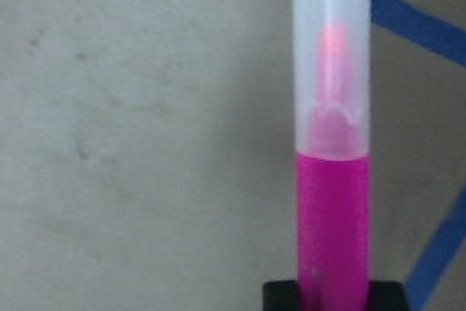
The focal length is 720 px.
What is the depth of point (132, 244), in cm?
24.3
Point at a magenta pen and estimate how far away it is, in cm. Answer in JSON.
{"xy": [331, 3], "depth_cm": 15.2}
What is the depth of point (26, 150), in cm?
23.5
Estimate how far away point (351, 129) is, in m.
0.153
